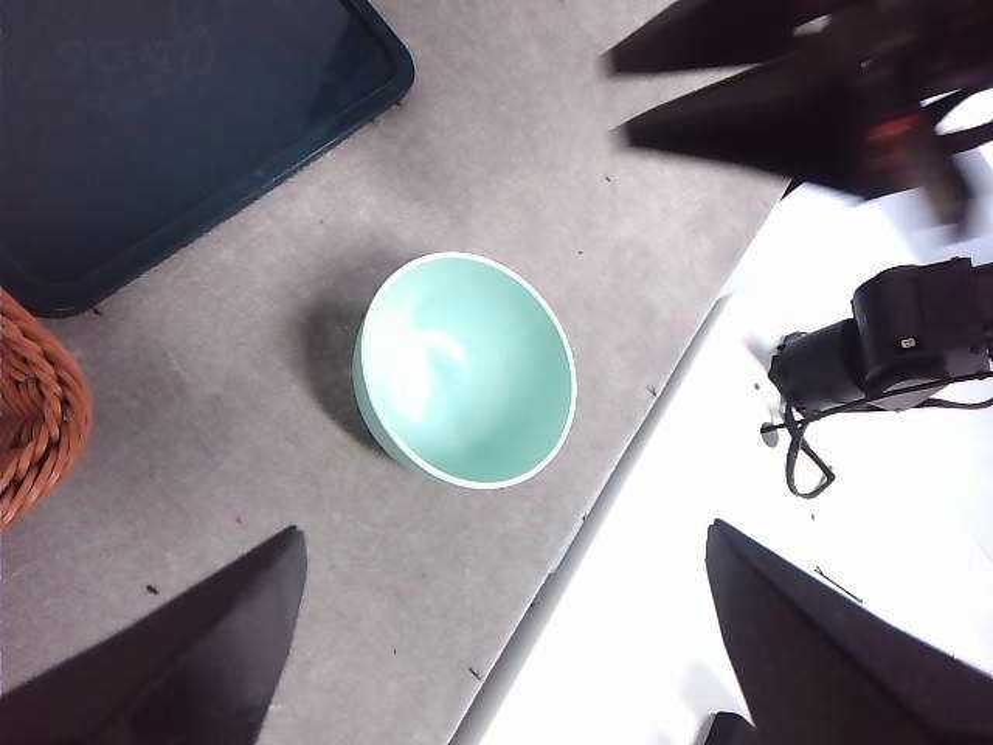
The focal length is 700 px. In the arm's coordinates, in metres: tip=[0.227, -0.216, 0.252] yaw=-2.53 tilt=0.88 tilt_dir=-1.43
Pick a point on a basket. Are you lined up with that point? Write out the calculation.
Basket: pixel (47, 402)
Going straight down, the gripper lands at: (261, 623)
Error right in the image: about -0.091 m
Error up in the image: about 0.066 m
Image right, in the arm's axes = (cos(yaw), sin(yaw)) = (cos(-2.53), sin(-2.53)) = (-0.819, -0.574)
Image up, in the arm's axes = (-sin(yaw), cos(yaw)) = (0.574, -0.819)
Move = error right * image right + error up * image up = -0.091 * (-0.819, -0.574) + 0.066 * (0.574, -0.819) = (0.112, -0.002) m
Target = tip + move = (0.227, -0.216) + (0.112, -0.002) = (0.339, -0.218) m
Length of the move = sqrt(0.112^2 + (-0.002)^2) = 0.112 m
Lined up (within 0.02 m)? 0.112 >= 0.02, so no
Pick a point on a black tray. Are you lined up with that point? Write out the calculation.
Black tray: pixel (152, 117)
Going straight down, the gripper lands at: (261, 623)
Error right in the image: about -0.083 m
Error up in the image: about 0.229 m
Image right, in the arm's axes = (cos(yaw), sin(yaw)) = (cos(-2.53), sin(-2.53)) = (-0.819, -0.574)
Image up, in the arm's axes = (-sin(yaw), cos(yaw)) = (0.574, -0.819)
Move = error right * image right + error up * image up = -0.083 * (-0.819, -0.574) + 0.229 * (0.574, -0.819) = (0.199, -0.140) m
Target = tip + move = (0.227, -0.216) + (0.199, -0.140) = (0.426, -0.356) m
Length of the move = sqrt(0.199^2 + (-0.140)^2) = 0.243 m
Lined up (within 0.02 m)? 0.243 >= 0.02, so no
